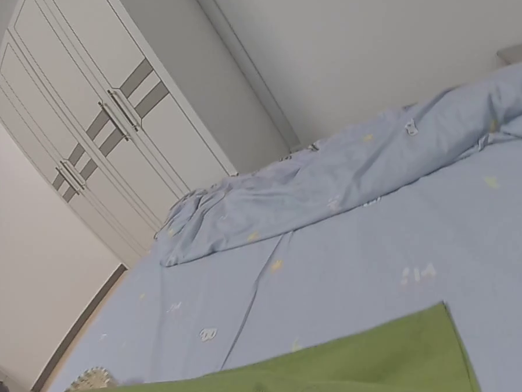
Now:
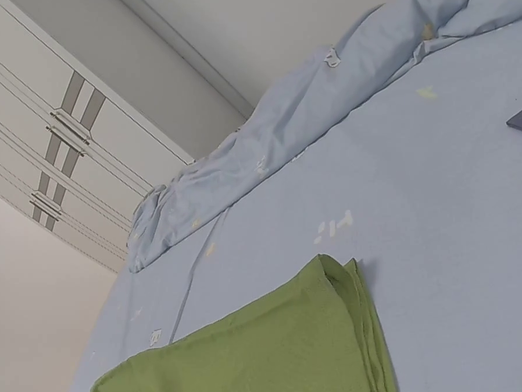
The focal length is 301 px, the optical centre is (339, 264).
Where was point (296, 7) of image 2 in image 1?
[360, 55]
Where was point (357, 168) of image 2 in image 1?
[434, 230]
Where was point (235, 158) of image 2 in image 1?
[307, 189]
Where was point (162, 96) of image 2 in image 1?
[219, 106]
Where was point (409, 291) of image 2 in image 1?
[485, 330]
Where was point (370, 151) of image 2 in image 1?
[445, 219]
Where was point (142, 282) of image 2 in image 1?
[179, 278]
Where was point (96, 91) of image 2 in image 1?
[161, 84]
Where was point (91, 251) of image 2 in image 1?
[102, 232]
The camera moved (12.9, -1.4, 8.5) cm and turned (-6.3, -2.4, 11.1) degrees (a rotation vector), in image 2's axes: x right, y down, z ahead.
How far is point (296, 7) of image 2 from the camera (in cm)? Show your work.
Match in image 1: (360, 55)
Lens distortion: too large to triangulate
Depth by eye: about 106.2 cm
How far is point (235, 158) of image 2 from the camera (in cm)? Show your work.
Match in image 1: (307, 189)
Lens distortion: too large to triangulate
Depth by eye: about 58.6 cm
